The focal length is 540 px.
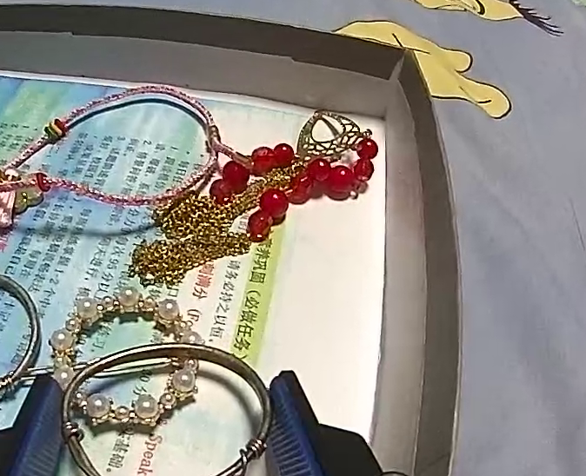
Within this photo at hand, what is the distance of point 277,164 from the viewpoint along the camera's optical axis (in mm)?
183

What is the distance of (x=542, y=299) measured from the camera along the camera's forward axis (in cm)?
16.6

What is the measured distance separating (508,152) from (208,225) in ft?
0.457

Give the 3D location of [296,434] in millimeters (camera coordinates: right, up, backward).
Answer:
(2, -38, -100)

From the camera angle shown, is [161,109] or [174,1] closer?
[161,109]

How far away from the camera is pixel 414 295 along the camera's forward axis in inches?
5.49

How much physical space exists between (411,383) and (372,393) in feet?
0.044

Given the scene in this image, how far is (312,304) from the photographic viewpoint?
0.488ft

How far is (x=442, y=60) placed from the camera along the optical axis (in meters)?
0.272

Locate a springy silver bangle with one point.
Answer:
(167, 428)

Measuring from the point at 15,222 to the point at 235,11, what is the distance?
18.5cm

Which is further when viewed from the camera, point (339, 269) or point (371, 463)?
point (339, 269)

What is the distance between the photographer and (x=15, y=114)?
19.2 cm

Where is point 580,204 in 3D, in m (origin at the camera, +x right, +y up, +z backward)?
(0.126, 0.015, -0.207)

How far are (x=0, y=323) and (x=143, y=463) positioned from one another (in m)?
0.058

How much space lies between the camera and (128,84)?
0.682ft

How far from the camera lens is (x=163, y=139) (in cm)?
18.9

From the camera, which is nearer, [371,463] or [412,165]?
[371,463]
